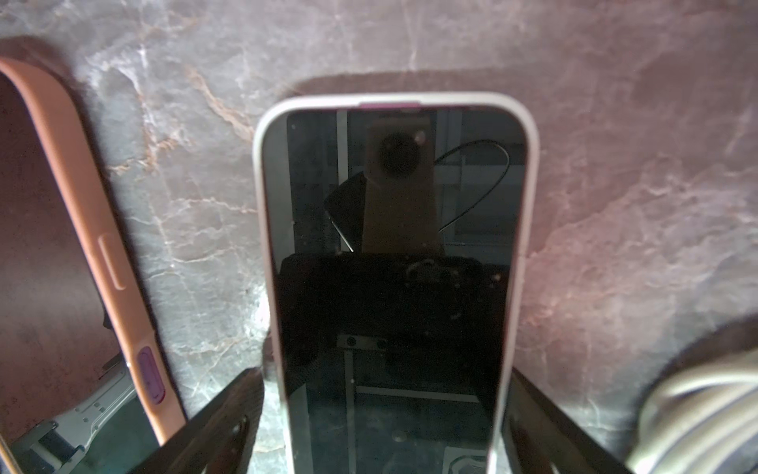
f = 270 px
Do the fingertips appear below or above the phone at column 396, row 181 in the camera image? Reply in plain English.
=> The fingertips appear below the phone at column 396, row 181 in the camera image.
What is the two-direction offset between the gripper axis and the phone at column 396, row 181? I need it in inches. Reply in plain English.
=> The in-plane displacement from the gripper axis to the phone at column 396, row 181 amounts to 0.2 in to the right and 2.6 in up.
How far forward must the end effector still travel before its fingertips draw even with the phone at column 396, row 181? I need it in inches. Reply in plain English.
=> Counting only the direction the gripper points, the phone at column 396, row 181 is ahead of the jaw tips by 0.5 in.
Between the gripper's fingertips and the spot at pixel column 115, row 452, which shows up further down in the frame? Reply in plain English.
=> In the frame, the spot at pixel column 115, row 452 appears further down.
